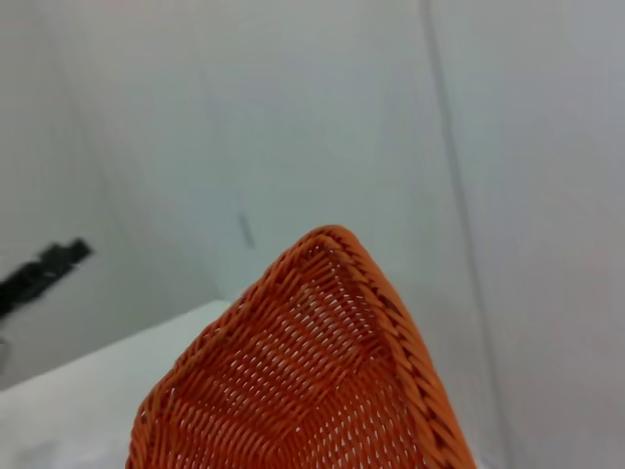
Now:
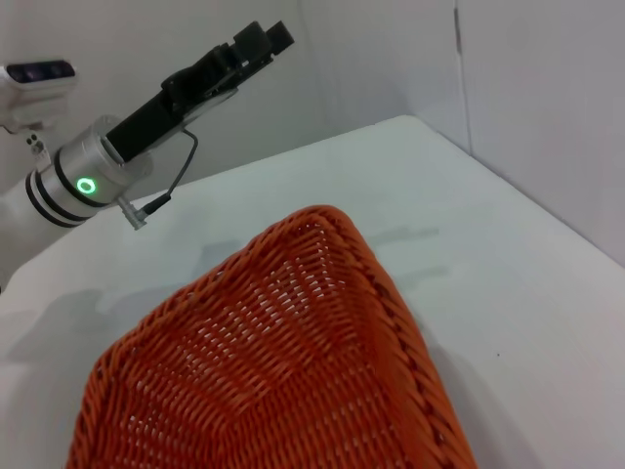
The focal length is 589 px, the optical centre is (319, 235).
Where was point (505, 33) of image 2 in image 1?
[278, 225]
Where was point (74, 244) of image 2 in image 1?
out of view
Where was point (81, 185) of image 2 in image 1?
out of view
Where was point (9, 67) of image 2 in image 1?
out of view
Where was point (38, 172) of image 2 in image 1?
out of view
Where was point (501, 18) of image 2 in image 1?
[273, 213]
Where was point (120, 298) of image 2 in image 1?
out of view
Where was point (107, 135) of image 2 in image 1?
out of view
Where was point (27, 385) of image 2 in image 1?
out of view
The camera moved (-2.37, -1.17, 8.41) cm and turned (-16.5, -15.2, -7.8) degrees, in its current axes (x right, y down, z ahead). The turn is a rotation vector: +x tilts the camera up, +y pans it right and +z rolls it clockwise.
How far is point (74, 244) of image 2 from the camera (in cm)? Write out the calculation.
Same point in image 1: out of view, so can't triangulate
Depth ≈ 76.1 cm
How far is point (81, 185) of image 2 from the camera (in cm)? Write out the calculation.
Same point in image 1: out of view, so can't triangulate
Depth ≈ 45.2 cm
